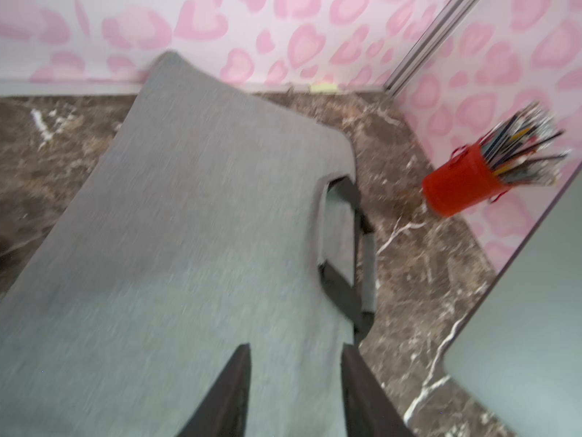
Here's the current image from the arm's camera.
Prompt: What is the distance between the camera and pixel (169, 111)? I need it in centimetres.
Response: I'd say 29.6 cm.

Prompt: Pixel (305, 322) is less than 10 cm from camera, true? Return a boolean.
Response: false

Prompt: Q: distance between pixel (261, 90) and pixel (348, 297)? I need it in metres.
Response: I'd say 0.344 m.

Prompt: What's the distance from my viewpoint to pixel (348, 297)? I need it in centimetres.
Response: That's 27.6 cm.

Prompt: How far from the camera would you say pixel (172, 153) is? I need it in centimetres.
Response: Somewhere near 27.8 cm.

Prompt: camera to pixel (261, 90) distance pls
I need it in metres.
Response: 0.422 m from the camera.

